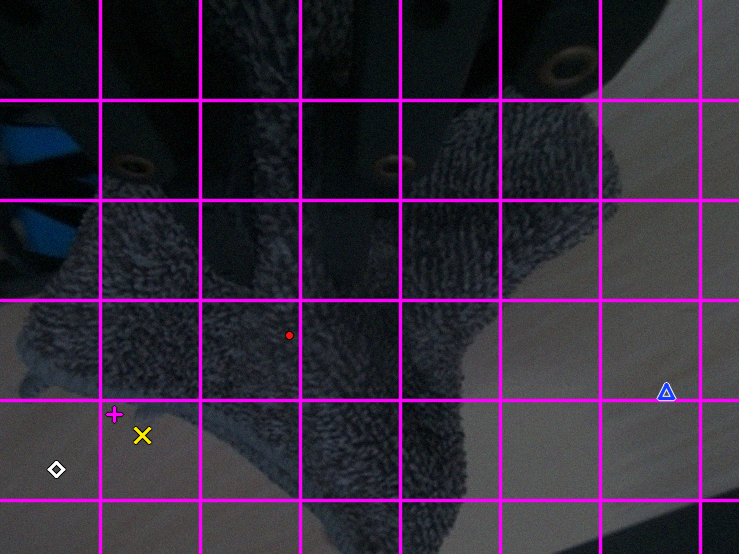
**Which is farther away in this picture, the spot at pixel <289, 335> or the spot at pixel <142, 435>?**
The spot at pixel <142, 435>

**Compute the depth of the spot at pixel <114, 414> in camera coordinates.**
0.271m

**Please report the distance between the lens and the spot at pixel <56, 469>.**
0.295m

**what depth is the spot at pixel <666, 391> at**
0.256m

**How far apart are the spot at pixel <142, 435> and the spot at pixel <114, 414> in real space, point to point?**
0.020m

